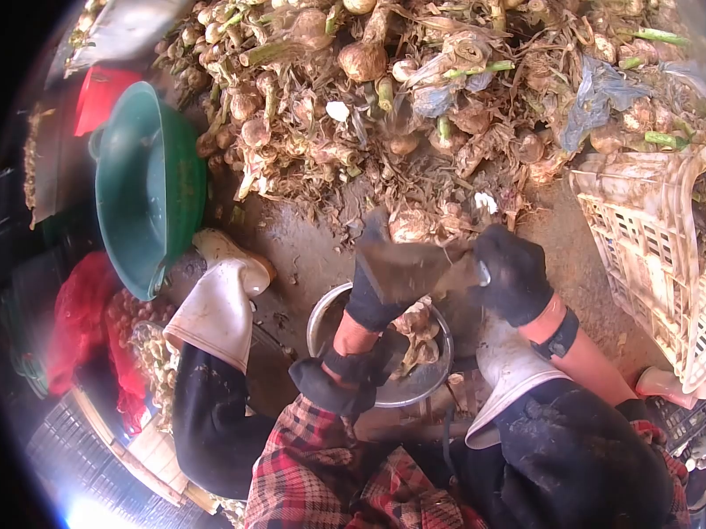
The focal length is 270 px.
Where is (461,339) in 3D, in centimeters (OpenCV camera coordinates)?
(22.3, 15.8, 52.0)

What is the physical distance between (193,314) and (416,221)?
15.69 inches

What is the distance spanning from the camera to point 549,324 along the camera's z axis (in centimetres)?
22.5

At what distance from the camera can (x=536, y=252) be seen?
0.220 meters

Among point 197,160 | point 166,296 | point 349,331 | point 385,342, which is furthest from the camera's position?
point 166,296

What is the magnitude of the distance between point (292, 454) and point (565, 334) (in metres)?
0.307

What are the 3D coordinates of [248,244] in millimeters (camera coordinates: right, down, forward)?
(-245, -46, 600)

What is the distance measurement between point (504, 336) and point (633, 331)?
1.445ft

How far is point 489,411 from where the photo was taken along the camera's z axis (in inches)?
9.34

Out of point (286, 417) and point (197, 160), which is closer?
point (286, 417)

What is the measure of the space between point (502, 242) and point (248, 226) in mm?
525

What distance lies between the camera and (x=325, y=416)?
253mm

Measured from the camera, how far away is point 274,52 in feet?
0.772

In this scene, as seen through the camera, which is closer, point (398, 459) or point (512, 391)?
point (512, 391)

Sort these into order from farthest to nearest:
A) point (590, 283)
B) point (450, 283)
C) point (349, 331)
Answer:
1. point (590, 283)
2. point (349, 331)
3. point (450, 283)

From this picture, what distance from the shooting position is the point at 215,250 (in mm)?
543

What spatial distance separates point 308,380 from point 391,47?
0.401 metres

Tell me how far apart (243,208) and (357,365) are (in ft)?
1.495

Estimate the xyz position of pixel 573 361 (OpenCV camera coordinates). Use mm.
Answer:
(230, 105, 203)

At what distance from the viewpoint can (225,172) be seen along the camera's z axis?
528 millimetres

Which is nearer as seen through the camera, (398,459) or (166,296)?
(398,459)

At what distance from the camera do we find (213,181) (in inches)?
21.78

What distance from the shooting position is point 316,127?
1.105 ft
